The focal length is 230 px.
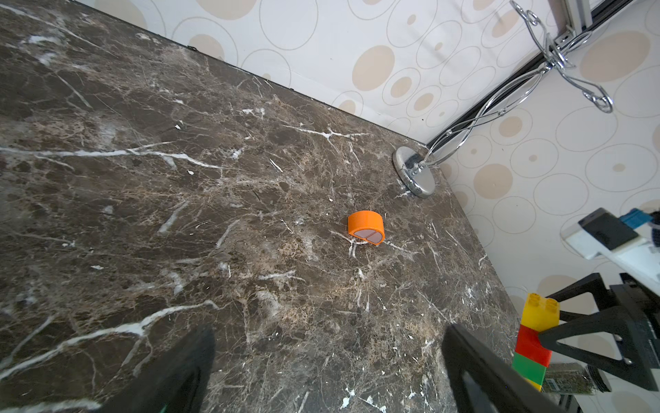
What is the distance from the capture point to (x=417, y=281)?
0.424m

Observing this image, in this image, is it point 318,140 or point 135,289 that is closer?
point 135,289

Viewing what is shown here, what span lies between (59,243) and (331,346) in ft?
0.875

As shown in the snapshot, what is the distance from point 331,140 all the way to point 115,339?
411 mm

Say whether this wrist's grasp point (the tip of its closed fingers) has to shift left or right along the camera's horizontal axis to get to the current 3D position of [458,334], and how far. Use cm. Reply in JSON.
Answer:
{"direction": "right", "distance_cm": 5.0}

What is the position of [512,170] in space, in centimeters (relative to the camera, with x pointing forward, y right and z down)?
(69.4, 56.1, -10.4)

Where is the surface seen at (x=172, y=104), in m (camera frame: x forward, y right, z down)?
(0.299, -0.200, -0.125)

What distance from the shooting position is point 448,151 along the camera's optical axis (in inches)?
33.13

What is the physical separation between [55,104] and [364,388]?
0.429 metres

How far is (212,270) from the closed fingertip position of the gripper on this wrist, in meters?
0.184

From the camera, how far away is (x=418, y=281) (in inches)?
16.80

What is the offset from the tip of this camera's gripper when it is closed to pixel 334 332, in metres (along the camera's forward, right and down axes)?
(0.186, 0.009, 0.094)

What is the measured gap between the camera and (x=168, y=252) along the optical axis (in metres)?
0.222

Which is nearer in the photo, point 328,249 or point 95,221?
point 95,221

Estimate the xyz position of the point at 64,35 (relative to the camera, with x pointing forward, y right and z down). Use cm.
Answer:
(25.9, -29.6, -18.1)

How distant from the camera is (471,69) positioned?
2.056 ft

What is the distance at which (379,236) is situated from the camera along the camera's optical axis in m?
0.381

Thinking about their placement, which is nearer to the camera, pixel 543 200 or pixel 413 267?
pixel 413 267

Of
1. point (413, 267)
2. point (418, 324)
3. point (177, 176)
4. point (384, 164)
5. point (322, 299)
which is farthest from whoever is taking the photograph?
point (384, 164)

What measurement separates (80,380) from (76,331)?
0.102 feet

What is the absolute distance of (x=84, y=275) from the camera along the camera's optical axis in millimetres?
182

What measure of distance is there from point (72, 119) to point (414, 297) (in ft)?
1.610

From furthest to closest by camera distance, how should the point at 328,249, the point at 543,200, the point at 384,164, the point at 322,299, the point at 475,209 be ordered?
the point at 475,209 > the point at 543,200 > the point at 384,164 > the point at 328,249 > the point at 322,299

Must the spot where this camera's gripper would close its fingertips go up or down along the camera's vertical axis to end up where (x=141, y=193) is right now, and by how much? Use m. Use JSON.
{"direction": "up", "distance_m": 0.063}

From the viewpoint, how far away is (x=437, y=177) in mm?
722

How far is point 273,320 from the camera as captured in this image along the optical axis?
248mm

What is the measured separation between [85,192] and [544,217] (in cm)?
92.1
